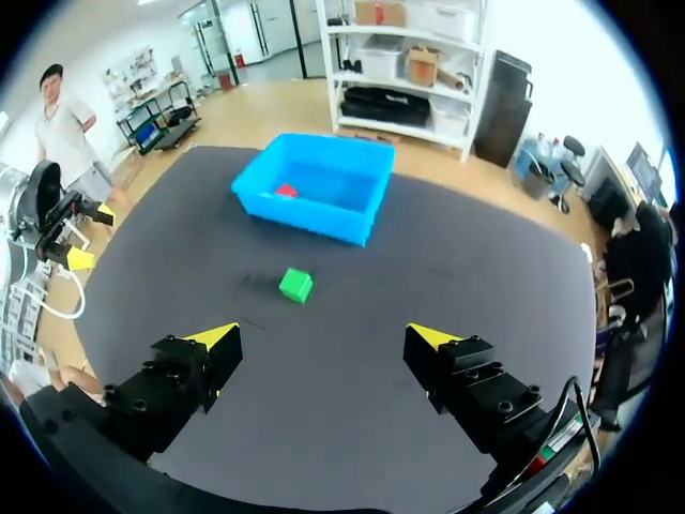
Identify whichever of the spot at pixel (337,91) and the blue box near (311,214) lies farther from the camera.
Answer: the spot at pixel (337,91)
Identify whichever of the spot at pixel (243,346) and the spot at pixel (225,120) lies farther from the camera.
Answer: the spot at pixel (225,120)
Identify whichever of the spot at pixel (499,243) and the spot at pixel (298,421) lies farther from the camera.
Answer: the spot at pixel (499,243)
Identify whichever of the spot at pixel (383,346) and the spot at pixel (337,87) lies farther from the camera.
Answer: the spot at pixel (337,87)
